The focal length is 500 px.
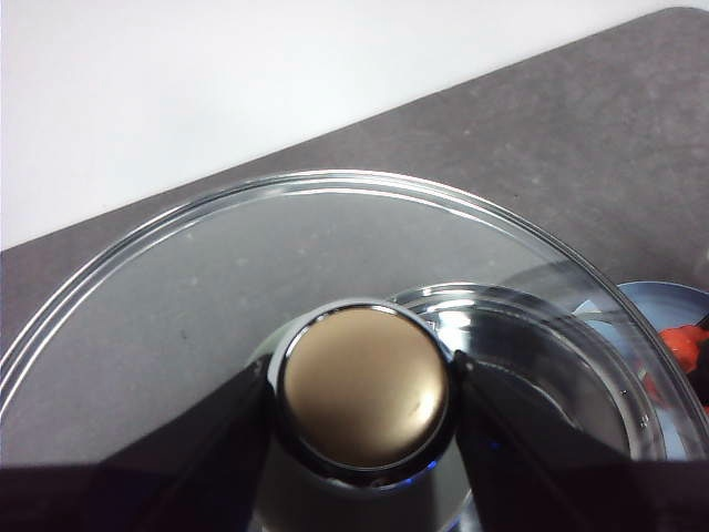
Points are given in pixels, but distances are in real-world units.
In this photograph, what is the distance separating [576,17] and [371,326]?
36.42 inches

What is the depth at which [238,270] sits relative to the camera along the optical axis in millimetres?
198

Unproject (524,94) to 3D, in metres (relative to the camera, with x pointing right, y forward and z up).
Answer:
(0.266, 0.833, 0.283)

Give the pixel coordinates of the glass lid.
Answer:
(201, 288)

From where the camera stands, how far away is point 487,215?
197mm

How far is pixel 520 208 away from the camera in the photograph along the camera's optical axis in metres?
0.661

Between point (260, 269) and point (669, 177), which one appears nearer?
point (260, 269)

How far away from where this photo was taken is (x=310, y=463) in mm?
102

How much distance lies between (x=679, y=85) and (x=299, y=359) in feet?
2.986

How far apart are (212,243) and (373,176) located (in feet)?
0.223

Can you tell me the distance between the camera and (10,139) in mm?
619

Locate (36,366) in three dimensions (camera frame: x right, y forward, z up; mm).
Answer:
(-112, 174, -34)

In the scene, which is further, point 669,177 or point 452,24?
point 452,24

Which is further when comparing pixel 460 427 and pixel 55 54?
pixel 55 54

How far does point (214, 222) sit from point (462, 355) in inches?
4.38

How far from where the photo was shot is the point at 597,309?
0.180 meters

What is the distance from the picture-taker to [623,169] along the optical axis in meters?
0.687

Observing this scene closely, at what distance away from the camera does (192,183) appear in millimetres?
776
